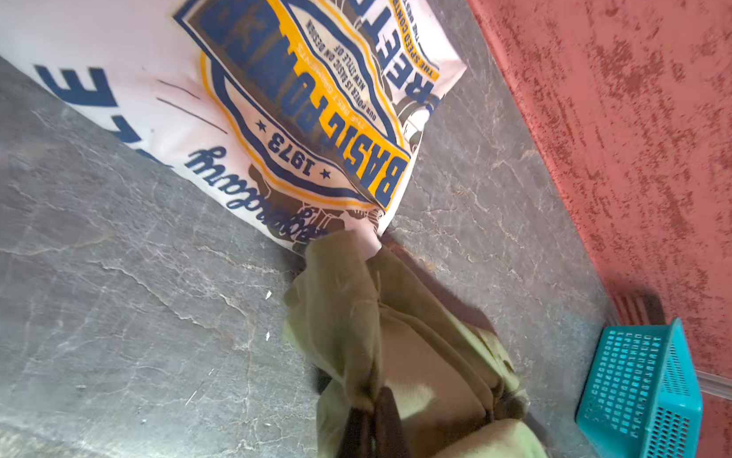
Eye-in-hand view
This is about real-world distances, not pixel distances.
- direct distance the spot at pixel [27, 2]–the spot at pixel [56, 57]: 0.8in
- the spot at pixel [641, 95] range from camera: 13.3in
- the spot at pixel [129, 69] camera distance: 5.8in
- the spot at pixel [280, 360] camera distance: 9.1in
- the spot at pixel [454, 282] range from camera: 13.4in
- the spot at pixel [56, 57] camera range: 5.3in
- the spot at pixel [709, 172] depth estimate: 14.0in
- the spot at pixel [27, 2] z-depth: 5.1in
